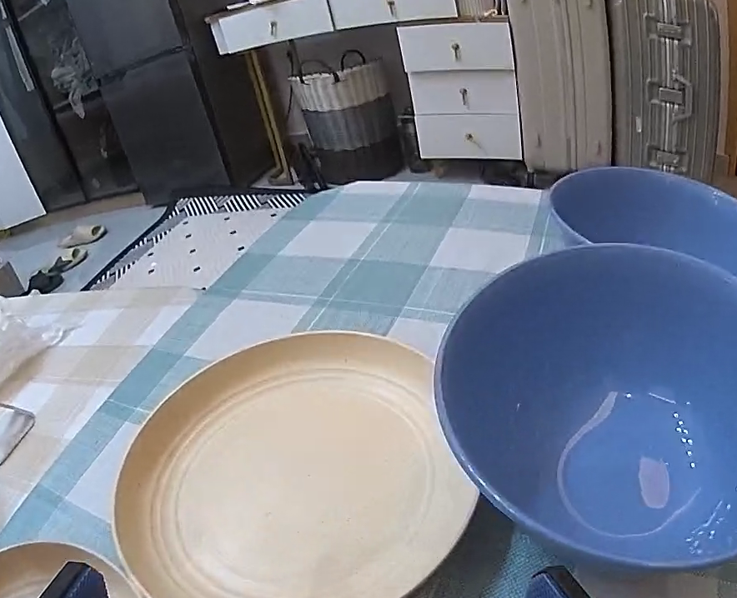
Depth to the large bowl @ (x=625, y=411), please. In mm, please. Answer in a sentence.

It's 221 millimeters away.

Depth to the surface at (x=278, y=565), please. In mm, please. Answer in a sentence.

It's 209 millimeters away.

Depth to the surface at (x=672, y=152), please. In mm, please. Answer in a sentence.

It's 1267 millimeters away.

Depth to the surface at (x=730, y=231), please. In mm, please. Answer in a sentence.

It's 273 millimeters away.

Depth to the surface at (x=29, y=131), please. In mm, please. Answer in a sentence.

It's 1974 millimeters away.

